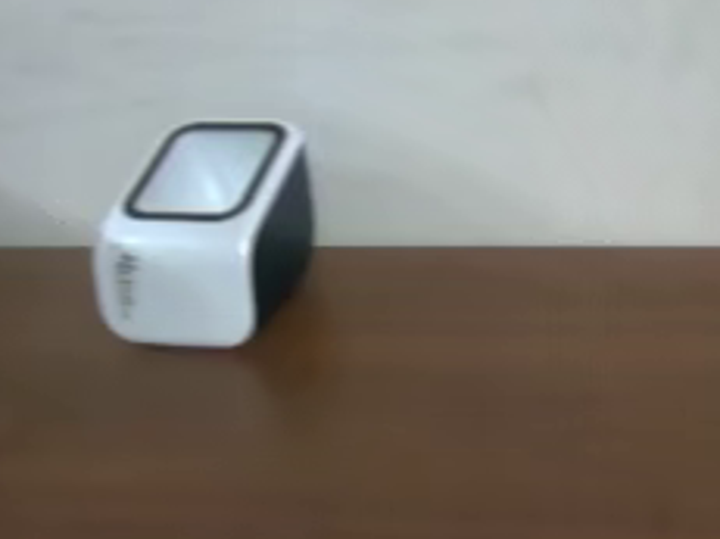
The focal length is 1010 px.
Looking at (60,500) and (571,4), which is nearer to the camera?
(60,500)

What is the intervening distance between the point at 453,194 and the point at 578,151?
0.08 m

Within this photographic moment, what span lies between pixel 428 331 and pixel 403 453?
0.12 m

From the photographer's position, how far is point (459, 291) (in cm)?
58.6

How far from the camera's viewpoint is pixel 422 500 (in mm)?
407

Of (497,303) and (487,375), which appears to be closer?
(487,375)

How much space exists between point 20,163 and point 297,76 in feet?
0.67

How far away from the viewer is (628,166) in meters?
0.60

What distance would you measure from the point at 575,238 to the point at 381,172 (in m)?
0.13

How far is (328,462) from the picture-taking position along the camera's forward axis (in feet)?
1.44

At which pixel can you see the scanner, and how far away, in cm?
(207, 235), 53.7 cm

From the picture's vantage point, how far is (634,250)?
0.61 metres

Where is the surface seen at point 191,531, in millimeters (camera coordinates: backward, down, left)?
(-409, 104, 65)

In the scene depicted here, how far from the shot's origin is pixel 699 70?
0.56 meters

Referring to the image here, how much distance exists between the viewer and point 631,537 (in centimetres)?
36.7

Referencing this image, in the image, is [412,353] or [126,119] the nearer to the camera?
[412,353]

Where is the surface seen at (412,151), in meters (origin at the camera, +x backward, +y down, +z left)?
(-0.631, -0.072, -0.035)

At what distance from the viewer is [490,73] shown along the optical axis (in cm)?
59.7
